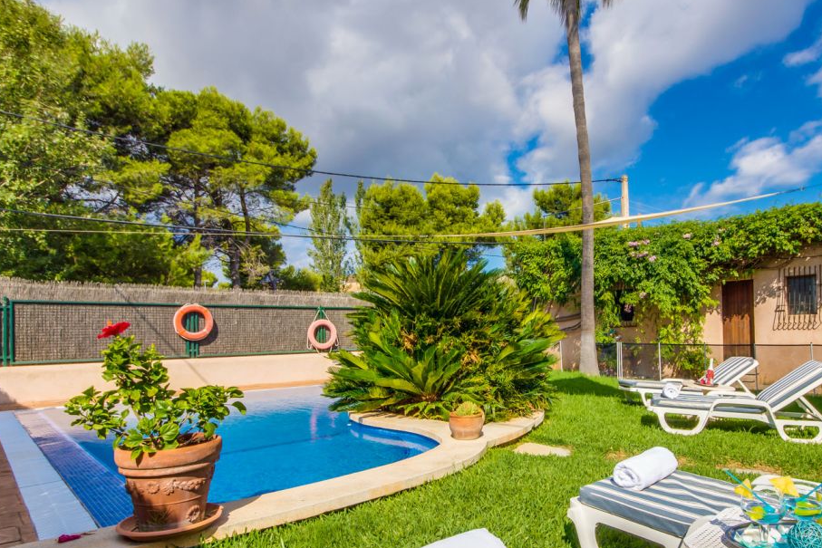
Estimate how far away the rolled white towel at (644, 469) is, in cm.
313.9
